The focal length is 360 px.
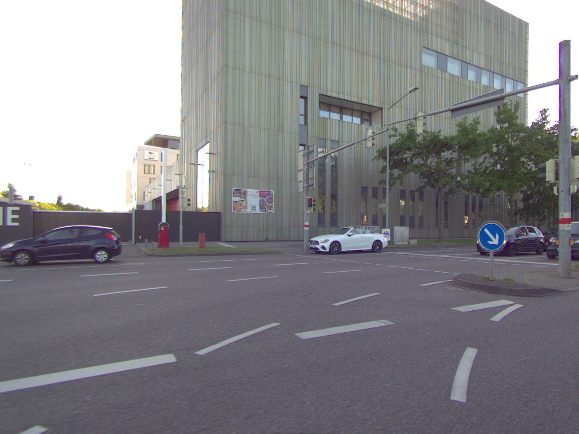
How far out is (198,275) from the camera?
988 cm

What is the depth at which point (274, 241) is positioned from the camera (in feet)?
84.6

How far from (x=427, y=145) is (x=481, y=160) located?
9.95 metres

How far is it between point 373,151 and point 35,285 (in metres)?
29.7

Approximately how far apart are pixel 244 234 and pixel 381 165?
526 inches

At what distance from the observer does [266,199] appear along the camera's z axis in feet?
93.3

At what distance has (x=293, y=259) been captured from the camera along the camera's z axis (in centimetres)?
1439

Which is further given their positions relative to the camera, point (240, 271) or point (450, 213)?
point (450, 213)

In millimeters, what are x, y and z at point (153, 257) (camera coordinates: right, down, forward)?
(-5828, 1687, 15672)

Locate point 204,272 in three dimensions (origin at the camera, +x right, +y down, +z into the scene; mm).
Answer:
(-2400, 1531, 10286)

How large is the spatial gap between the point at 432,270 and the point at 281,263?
527cm

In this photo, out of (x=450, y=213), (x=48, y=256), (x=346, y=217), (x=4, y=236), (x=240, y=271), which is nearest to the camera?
(x=240, y=271)

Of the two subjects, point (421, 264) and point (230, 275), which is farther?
point (421, 264)

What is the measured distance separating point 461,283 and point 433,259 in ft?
19.7

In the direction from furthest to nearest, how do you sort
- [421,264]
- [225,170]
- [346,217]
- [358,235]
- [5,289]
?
1. [346,217]
2. [225,170]
3. [358,235]
4. [421,264]
5. [5,289]

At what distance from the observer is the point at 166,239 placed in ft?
68.7

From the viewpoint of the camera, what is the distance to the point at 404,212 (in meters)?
35.4

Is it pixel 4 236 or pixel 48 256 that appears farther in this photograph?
pixel 4 236

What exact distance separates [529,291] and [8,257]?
767 inches

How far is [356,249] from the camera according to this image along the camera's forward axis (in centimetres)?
2087

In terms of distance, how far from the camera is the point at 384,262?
1288 cm

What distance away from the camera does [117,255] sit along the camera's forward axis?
14.5 m

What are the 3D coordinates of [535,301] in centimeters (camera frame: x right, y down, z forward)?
(455, 149, 634)
